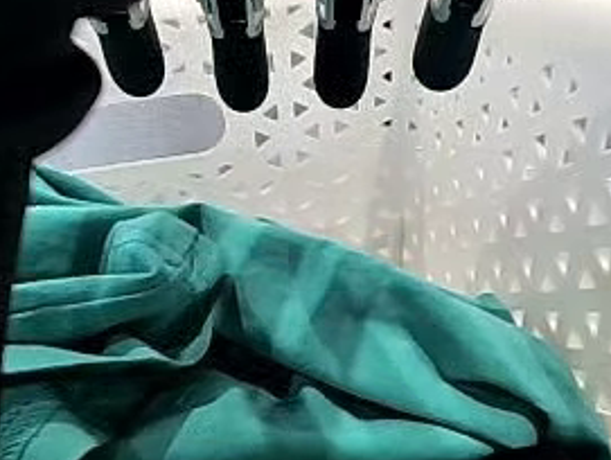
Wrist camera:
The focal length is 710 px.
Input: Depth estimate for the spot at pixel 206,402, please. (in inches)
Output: 6.3 in
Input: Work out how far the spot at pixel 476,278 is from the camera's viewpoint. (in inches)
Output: 9.8 in
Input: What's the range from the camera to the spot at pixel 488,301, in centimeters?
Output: 23.3 cm
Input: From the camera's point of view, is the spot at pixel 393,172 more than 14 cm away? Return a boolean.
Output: true
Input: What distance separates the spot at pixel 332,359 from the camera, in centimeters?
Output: 17.4 cm
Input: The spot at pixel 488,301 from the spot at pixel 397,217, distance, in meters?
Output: 0.065 m
